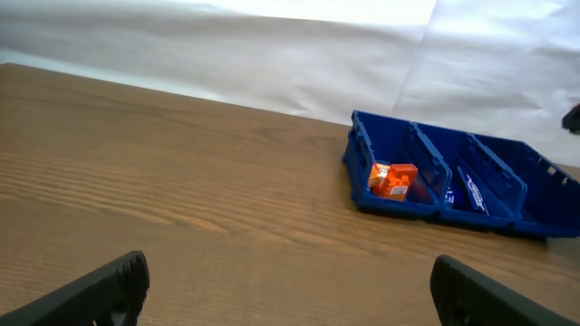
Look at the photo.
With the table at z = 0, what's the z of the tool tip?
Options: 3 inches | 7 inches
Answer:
7 inches
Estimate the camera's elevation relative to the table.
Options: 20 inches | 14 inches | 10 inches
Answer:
10 inches
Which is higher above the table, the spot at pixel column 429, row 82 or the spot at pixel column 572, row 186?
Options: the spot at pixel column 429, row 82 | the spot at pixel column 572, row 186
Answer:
the spot at pixel column 429, row 82
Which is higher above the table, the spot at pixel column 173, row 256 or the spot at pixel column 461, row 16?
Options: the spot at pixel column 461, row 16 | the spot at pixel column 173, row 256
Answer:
the spot at pixel column 461, row 16
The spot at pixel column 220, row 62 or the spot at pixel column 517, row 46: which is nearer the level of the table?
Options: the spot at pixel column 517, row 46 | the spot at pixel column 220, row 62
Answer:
the spot at pixel column 220, row 62
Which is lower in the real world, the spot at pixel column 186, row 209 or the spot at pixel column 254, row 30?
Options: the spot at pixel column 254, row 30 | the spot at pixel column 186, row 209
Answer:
the spot at pixel column 186, row 209
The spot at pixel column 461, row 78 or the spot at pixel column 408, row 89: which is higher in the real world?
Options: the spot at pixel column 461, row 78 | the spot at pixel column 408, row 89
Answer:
the spot at pixel column 461, row 78
